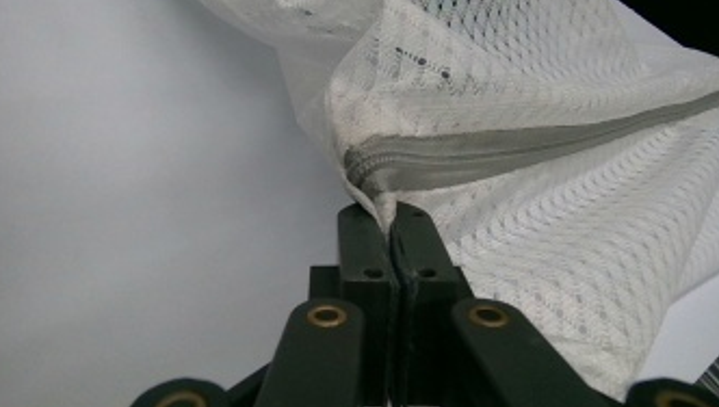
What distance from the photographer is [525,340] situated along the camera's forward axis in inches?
2.61

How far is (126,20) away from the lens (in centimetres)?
21.4

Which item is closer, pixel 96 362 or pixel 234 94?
pixel 96 362

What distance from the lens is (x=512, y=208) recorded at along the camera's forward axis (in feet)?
0.62

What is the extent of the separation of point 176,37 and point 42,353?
0.15 metres

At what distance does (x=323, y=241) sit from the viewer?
0.564 ft

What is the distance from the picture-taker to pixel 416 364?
0.264 ft

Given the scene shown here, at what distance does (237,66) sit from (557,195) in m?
0.15

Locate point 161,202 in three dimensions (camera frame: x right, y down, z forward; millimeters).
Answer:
(-69, 0, 160)

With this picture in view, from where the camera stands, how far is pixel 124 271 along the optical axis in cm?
14.0

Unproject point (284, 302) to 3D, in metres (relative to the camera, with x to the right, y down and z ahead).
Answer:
(-0.025, 0.032, 0.152)

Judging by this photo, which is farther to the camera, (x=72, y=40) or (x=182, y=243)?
(x=72, y=40)

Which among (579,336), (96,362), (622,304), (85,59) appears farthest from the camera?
(85,59)

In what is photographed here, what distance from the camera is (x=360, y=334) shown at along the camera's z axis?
0.07 metres

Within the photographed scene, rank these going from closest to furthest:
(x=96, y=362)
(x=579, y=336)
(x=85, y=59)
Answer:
(x=96, y=362)
(x=579, y=336)
(x=85, y=59)

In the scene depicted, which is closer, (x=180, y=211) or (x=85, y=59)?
(x=180, y=211)

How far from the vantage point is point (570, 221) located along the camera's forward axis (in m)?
0.19

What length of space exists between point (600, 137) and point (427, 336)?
0.643 ft

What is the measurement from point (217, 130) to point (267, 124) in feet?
0.07

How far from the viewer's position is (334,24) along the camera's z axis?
0.16 m

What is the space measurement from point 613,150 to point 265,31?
7.05 inches

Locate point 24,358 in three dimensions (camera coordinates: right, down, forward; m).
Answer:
(-0.088, 0.041, 0.117)

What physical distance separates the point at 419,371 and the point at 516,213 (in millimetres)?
121
